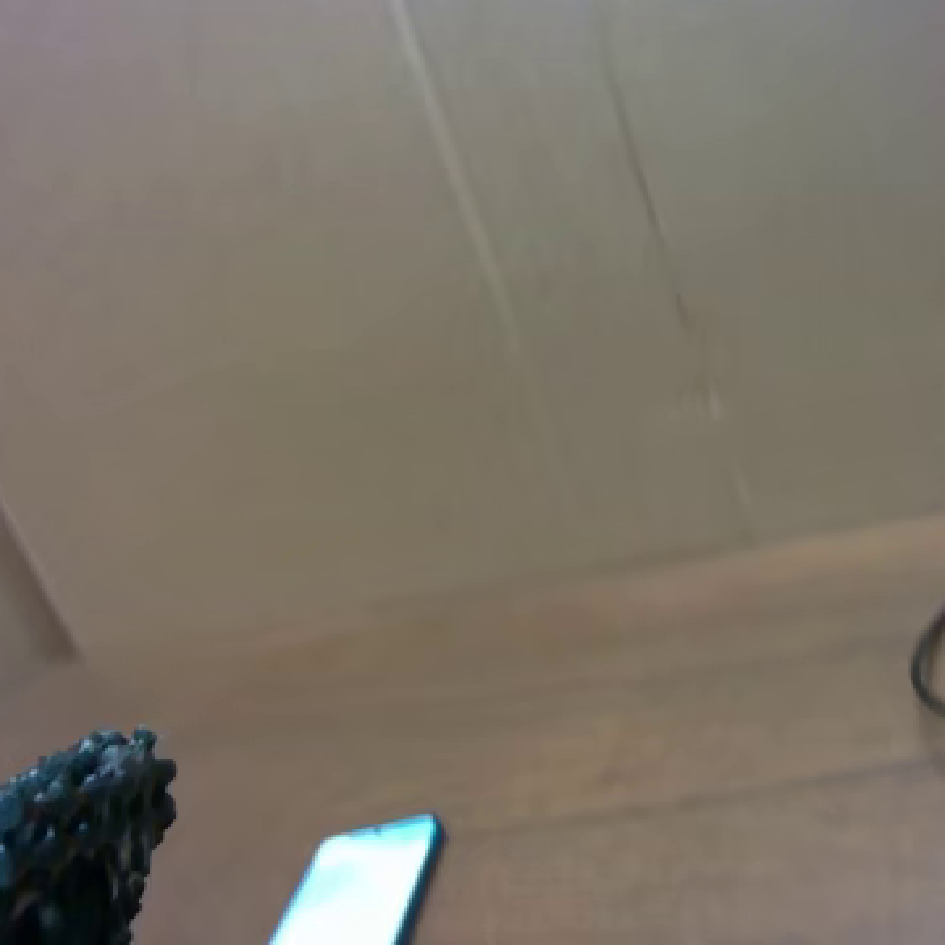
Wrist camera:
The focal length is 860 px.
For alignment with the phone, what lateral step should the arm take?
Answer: left 11.6 cm
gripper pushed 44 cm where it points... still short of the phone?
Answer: nope
